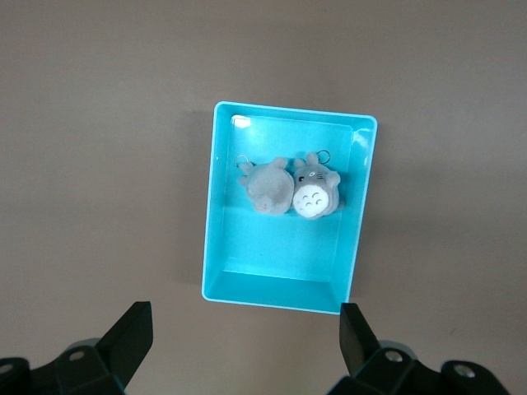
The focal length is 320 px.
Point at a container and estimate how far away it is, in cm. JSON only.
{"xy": [280, 247], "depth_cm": 61.3}
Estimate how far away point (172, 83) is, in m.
0.562
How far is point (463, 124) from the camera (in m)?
0.561
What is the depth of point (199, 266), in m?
0.625
